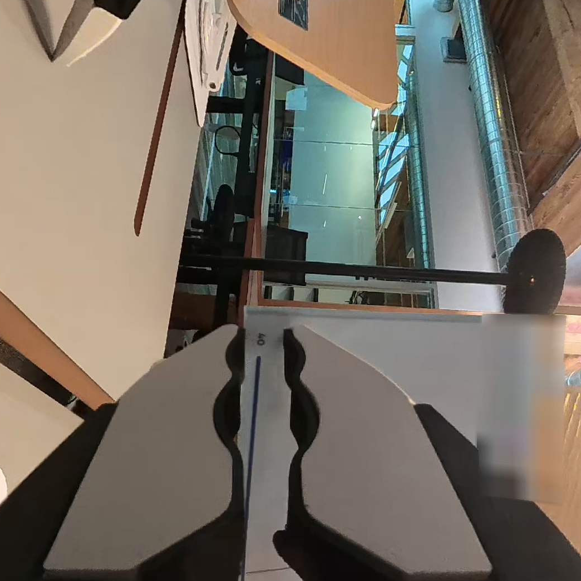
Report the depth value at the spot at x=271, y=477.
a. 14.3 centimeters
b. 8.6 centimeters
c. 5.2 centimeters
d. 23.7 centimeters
a
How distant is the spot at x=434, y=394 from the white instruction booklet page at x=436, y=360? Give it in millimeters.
12 millimeters.
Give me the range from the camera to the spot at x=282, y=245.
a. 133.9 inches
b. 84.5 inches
a
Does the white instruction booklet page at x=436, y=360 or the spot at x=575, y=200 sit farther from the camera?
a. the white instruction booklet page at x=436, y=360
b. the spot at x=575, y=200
b
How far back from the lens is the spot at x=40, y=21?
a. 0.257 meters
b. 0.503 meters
a
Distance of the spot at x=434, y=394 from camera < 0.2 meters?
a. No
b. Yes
b
